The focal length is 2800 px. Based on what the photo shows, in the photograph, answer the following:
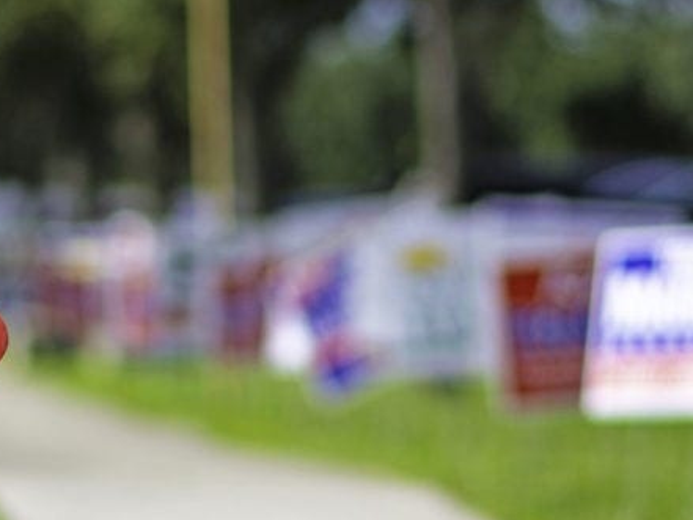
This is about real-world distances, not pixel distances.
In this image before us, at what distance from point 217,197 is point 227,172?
8.35 ft

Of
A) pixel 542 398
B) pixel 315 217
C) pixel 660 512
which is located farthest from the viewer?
pixel 315 217

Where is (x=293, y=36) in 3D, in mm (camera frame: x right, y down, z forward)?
(-738, -3085, 38729)

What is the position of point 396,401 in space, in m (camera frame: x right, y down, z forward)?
(0.43, 1.21, 24.00)

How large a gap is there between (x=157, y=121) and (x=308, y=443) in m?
31.2

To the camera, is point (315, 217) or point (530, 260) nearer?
point (530, 260)

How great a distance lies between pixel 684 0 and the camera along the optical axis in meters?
40.0

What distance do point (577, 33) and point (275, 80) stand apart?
1110 inches

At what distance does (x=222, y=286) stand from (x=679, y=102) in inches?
1832

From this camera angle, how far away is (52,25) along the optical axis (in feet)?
149

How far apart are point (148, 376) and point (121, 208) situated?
1390 inches

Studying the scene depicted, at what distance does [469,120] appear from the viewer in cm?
2895

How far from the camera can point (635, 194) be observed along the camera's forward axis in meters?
49.8

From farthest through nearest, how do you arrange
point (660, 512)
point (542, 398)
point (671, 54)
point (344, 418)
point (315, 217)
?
point (671, 54) → point (315, 217) → point (344, 418) → point (542, 398) → point (660, 512)

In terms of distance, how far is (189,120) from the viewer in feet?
176

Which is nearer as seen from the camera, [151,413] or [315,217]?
[151,413]

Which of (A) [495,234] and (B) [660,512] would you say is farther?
(A) [495,234]

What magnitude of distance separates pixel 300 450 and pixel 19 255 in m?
20.4

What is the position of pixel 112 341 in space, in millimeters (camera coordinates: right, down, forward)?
(-2702, 944, 32235)

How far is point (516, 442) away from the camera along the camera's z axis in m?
19.1

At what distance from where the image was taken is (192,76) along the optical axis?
39.0 m

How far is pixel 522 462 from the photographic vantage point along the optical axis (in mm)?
17231

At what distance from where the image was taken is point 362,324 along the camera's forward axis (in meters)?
21.5
